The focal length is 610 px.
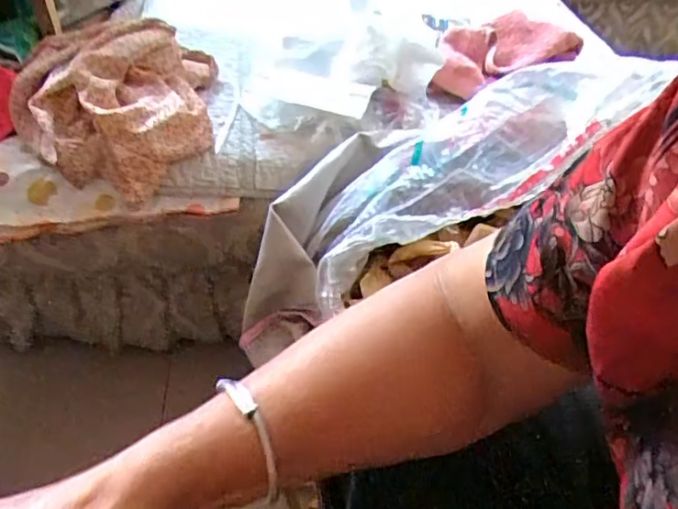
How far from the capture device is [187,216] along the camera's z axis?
0.687 meters

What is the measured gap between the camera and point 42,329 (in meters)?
0.940

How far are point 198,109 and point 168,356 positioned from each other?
0.471 m

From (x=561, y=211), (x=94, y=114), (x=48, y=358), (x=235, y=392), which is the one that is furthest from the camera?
(x=48, y=358)

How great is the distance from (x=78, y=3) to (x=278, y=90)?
0.475 metres

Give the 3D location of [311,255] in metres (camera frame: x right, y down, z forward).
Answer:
(-0.028, 0.001, 0.627)

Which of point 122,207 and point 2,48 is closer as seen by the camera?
point 122,207

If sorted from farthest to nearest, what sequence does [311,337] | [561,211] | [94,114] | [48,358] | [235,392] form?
[48,358] → [94,114] → [311,337] → [235,392] → [561,211]

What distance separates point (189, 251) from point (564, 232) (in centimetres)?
56.3

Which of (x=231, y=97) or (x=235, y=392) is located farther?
(x=231, y=97)

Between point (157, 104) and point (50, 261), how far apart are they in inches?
9.58

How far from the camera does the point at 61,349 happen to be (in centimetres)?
97.3

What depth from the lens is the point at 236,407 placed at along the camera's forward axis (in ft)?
0.963

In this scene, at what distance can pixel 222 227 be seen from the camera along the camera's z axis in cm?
70.9

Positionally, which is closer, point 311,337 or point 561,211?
point 561,211

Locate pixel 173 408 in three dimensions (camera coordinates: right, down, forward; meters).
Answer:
(-0.289, 0.269, 1.064)

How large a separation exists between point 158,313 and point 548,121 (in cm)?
63.7

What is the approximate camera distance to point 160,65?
720 millimetres

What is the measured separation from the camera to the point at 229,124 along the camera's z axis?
0.714m

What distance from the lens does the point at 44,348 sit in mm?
966

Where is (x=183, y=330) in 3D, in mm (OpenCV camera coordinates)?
(-244, 120, 955)

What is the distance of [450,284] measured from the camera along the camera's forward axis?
337 millimetres

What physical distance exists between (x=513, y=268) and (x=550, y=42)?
603 millimetres
